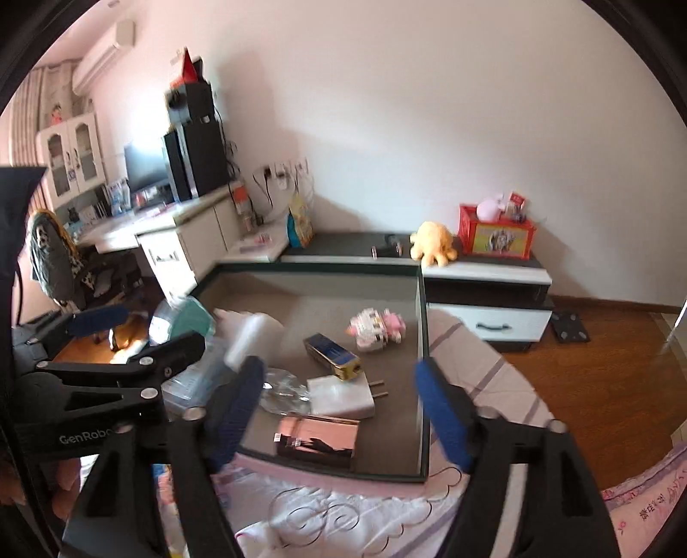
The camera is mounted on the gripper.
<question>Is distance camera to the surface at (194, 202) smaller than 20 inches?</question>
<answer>No.</answer>
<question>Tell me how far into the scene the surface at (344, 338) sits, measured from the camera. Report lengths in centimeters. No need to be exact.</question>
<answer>Roughly 28 centimeters.</answer>
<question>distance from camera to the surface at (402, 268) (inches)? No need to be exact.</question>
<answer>It's about 12 inches away.</answer>
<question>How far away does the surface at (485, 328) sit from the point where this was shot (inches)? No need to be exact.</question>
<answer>Its depth is about 38 inches.</answer>
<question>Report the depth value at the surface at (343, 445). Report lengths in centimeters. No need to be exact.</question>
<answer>Estimated at 14 centimeters.</answer>
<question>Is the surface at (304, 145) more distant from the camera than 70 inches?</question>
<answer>No.</answer>
